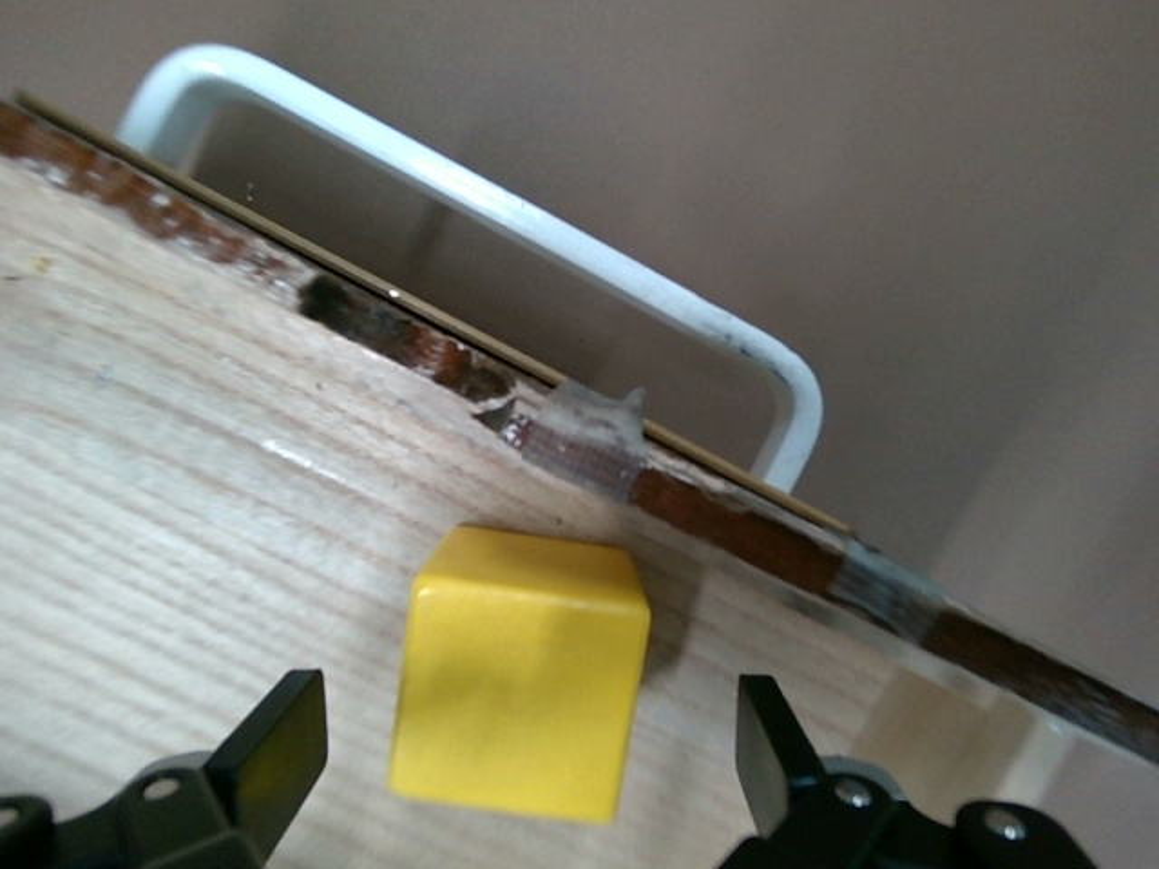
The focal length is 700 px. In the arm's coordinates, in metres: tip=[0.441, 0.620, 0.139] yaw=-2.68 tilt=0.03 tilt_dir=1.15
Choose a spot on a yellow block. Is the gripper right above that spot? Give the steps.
Yellow block: at (526, 625)
Going straight down, the gripper lands at: (537, 692)
Gap right in the image ≈ -0.001 m
Gap up in the image ≈ 0.023 m
Image right, in the arm's axes = (cos(yaw), sin(yaw)) = (cos(-2.68), sin(-2.68)) = (-0.895, -0.445)
Image up, in the arm's axes = (-sin(yaw), cos(yaw)) = (0.445, -0.895)
Move = gap right × image right + gap up × image up = -0.001 × (-0.895, -0.445) + 0.023 × (0.445, -0.895) = (0.011, -0.020) m
New position = tip + move = (0.441, 0.620) + (0.011, -0.020) = (0.452, 0.600) m
Distance to move = √(0.011² + (-0.020)²) = 0.023 m
Lined up (within 0.02 m)? 0.023 ≥ 0.02, so no
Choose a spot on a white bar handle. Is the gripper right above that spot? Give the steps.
White bar handle: at (174, 104)
Going straight down, the gripper lands at: (537, 692)
Gap right in the image ≈ -0.075 m
Gap up in the image ≈ 0.134 m
Image right, in the arm's axes = (cos(yaw), sin(yaw)) = (cos(-2.68), sin(-2.68)) = (-0.895, -0.445)
Image up, in the arm's axes = (-sin(yaw), cos(yaw)) = (0.445, -0.895)
Move = gap right × image right + gap up × image up = -0.075 × (-0.895, -0.445) + 0.134 × (0.445, -0.895) = (0.127, -0.087) m
New position = tip + move = (0.441, 0.620) + (0.127, -0.087) = (0.568, 0.533) m
Distance to move = √(0.127² + (-0.087)²) = 0.154 m
Lined up (within 0.02 m)? 0.154 ≥ 0.02, so no
